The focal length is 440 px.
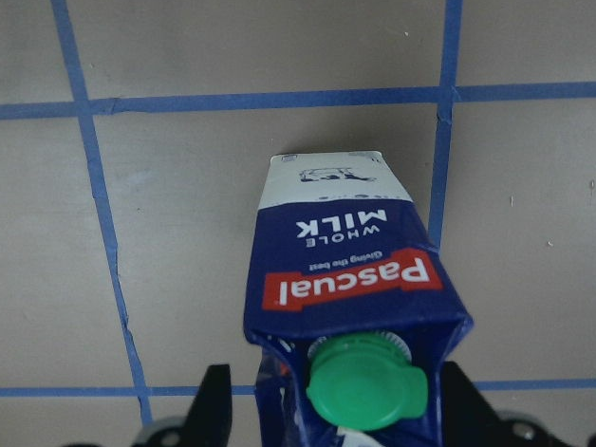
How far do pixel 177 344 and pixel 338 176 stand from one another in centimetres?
21.7

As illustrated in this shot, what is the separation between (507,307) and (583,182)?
107mm

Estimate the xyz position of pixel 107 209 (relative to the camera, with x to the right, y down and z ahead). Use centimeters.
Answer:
(-13.7, -1.0, 31.7)

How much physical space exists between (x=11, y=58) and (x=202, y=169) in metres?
0.138

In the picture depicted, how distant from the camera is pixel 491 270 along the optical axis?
0.327m

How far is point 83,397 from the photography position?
0.386 m

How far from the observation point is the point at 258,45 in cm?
27.2

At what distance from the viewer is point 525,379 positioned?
365mm

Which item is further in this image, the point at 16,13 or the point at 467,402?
the point at 16,13

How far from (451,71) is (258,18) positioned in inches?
4.89

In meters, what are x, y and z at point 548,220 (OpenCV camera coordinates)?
(0.178, -0.002, 0.311)

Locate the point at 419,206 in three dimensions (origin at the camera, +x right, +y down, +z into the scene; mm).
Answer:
(85, -12, 309)

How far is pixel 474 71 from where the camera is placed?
274mm

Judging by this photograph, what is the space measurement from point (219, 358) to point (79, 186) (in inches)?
6.83

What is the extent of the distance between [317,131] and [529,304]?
21.2cm

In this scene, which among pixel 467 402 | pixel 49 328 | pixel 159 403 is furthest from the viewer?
pixel 159 403

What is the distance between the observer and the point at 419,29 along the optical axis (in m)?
0.265

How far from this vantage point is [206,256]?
329 mm

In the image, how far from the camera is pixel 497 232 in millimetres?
315

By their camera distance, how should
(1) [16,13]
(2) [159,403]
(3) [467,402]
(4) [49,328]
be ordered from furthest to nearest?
(2) [159,403], (4) [49,328], (1) [16,13], (3) [467,402]

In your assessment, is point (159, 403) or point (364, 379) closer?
point (364, 379)

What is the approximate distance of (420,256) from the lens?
0.150 meters
